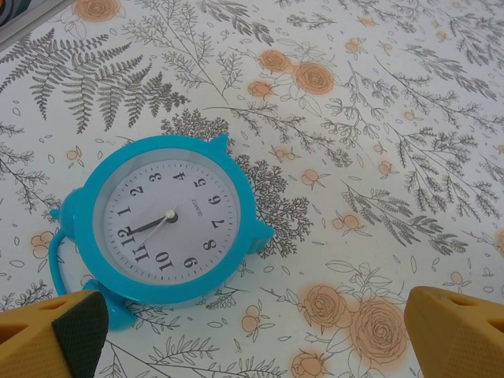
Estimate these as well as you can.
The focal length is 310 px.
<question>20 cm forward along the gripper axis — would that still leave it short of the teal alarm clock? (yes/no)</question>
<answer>No.</answer>
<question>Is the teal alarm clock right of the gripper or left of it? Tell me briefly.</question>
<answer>From what I can see, left.</answer>
